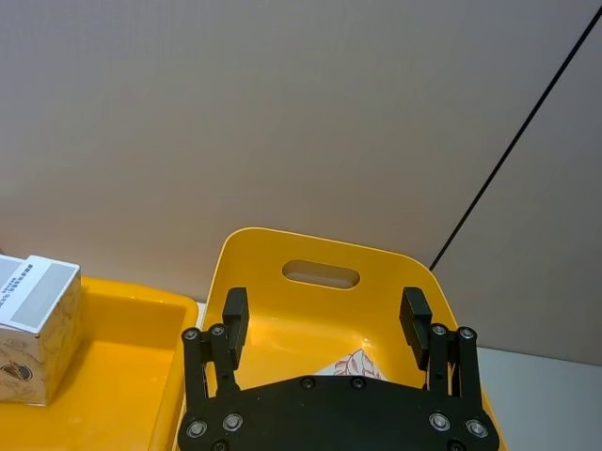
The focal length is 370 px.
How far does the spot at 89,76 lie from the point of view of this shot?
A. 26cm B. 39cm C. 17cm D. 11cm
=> A. 26cm
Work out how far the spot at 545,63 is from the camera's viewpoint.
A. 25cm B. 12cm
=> A. 25cm
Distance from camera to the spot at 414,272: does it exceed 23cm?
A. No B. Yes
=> B. Yes
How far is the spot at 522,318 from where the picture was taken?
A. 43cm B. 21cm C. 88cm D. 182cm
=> A. 43cm
